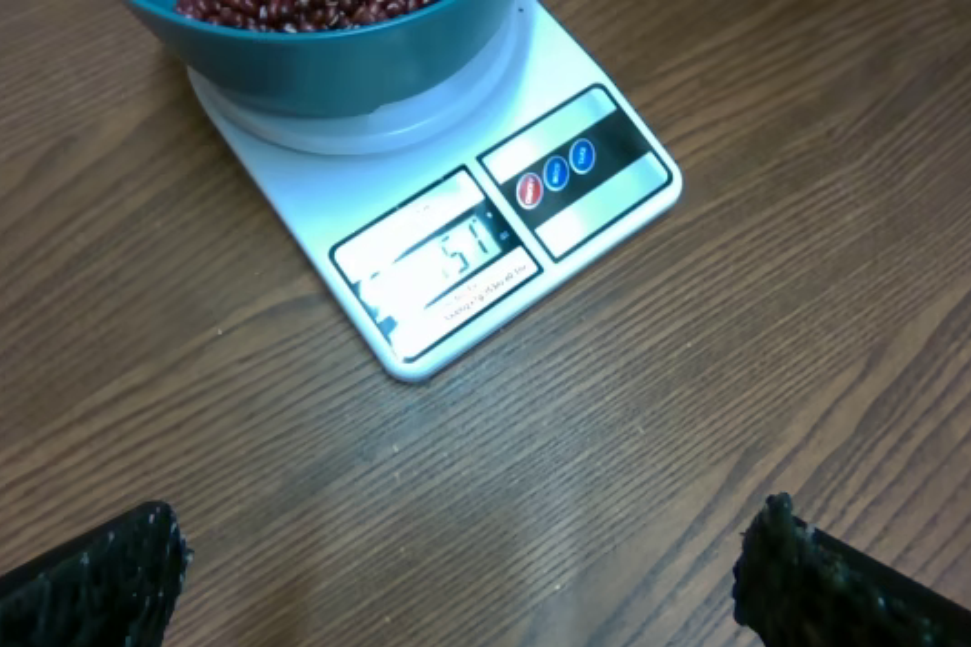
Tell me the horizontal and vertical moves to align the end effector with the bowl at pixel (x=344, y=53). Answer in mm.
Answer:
Approximately 37 millimetres to the left and 69 millimetres up.
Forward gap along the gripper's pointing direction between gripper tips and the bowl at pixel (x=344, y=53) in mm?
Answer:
Roughly 120 millimetres.
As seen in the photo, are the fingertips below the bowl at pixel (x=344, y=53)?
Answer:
Yes.
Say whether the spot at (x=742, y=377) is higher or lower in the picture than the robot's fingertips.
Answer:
In the picture, the spot at (x=742, y=377) appears higher than the robot's fingertips.
